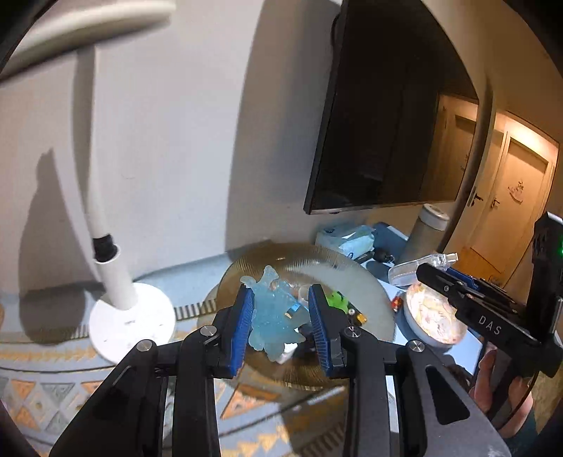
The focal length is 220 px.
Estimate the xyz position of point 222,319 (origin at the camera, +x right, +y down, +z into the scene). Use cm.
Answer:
(-2.5, 3.7, 8.8)

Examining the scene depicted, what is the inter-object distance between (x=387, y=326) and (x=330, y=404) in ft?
0.467

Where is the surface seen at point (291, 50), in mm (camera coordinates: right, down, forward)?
(20, -300, 257)

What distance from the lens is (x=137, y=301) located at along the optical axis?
28.5 centimetres

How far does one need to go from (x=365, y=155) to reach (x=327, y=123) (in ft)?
0.336

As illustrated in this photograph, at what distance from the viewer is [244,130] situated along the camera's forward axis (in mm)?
306

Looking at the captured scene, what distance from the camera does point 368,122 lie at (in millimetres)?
286

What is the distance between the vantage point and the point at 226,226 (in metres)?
0.387

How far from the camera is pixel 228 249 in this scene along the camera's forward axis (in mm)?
418

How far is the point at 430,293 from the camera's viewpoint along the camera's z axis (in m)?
0.417

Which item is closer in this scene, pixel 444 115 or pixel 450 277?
pixel 450 277

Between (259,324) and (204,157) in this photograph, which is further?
(204,157)

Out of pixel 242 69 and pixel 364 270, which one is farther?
pixel 364 270

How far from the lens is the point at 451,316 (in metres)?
0.363

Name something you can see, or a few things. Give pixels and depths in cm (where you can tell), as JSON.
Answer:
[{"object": "ribbed amber glass plate", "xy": [352, 278]}, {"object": "white lamp", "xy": [116, 281], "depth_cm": 23.9}]

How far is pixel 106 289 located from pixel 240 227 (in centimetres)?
26.6

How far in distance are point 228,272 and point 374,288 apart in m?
0.243

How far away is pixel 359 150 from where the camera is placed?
1.009ft
